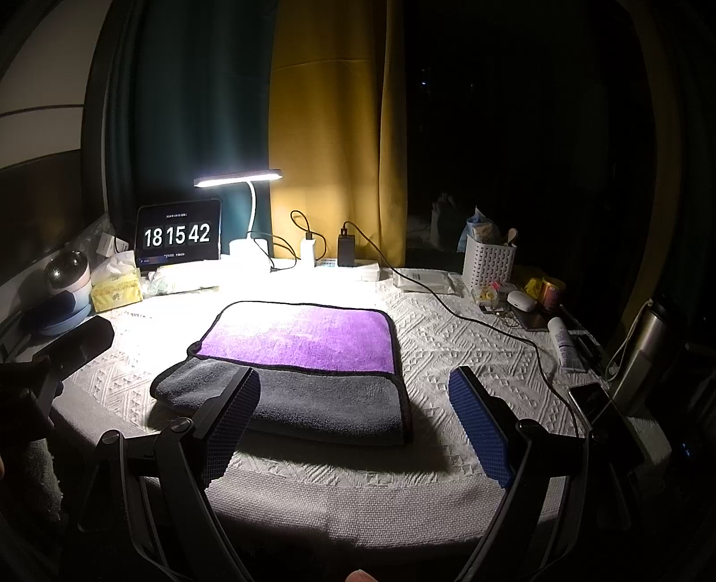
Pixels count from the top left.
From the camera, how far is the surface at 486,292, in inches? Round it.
~21in

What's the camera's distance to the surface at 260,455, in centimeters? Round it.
~23cm

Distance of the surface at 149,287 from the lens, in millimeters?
~462mm

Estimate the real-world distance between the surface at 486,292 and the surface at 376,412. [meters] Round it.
~0.39m

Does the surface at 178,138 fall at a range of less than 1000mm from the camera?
Yes

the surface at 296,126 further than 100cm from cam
No

